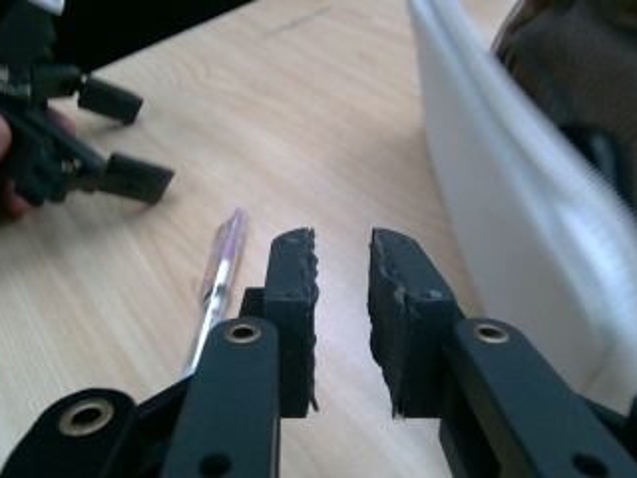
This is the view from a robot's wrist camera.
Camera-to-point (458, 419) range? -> 0.07 metres
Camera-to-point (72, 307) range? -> 0.22 metres
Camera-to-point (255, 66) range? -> 0.36 metres
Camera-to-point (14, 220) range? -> 0.27 metres
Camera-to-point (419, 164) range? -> 0.27 metres
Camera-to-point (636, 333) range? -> 0.10 metres
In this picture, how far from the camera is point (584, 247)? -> 0.10 metres
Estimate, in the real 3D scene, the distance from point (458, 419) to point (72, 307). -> 0.21 metres
